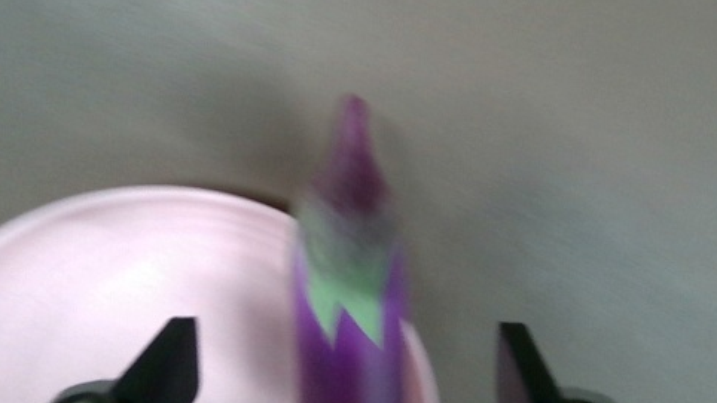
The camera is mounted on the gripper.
how far do I still have to push forward to be even with the pink plate seen at (54, 301)
(A) 5 centimetres (B) 2 centimetres
(A) 5 centimetres
does the gripper need to shift right to line up with the pink plate seen at (54, 301)
(A) No (B) Yes
(A) No
